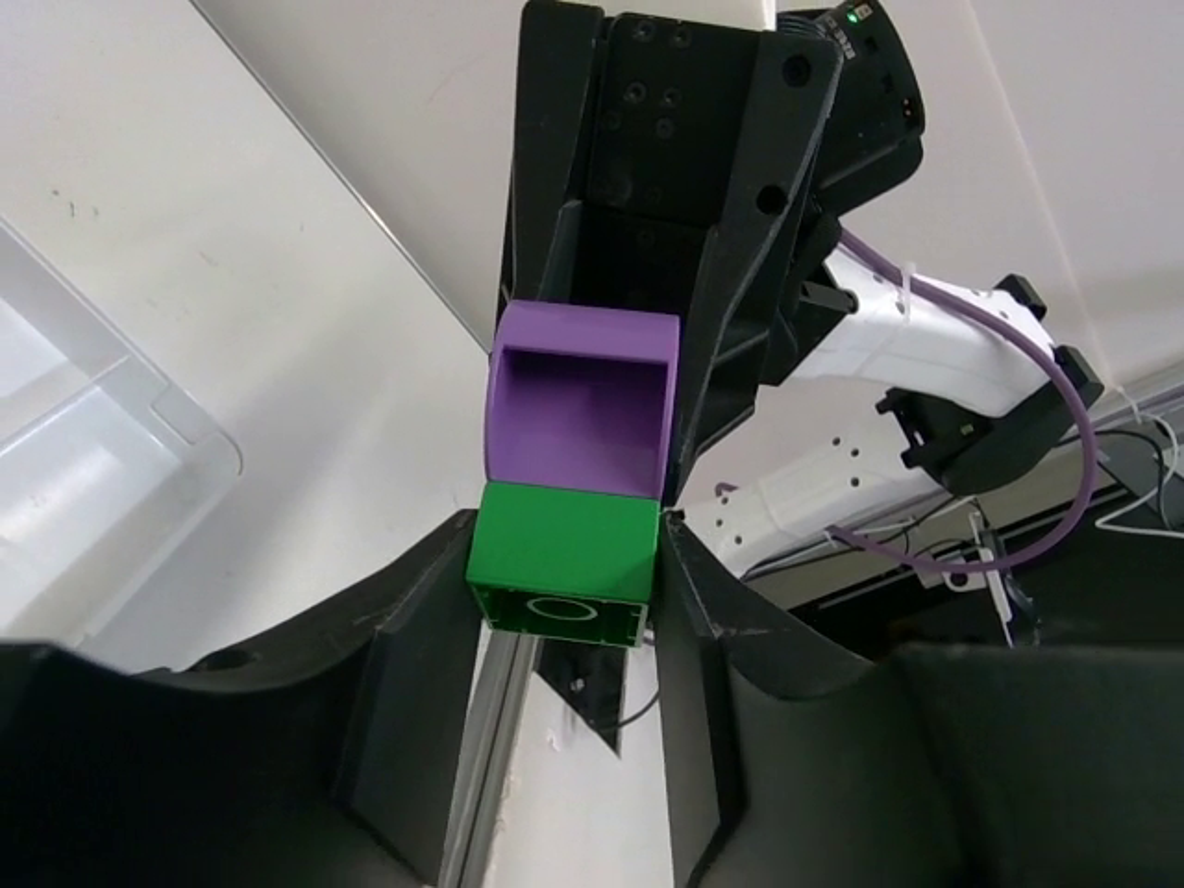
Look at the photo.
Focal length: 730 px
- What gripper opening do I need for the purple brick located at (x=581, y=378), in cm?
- 3.3 centimeters
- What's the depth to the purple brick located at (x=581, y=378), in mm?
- 137 millimeters
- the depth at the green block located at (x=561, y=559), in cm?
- 12.5 centimeters
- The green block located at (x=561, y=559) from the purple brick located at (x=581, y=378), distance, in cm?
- 3.4 centimeters
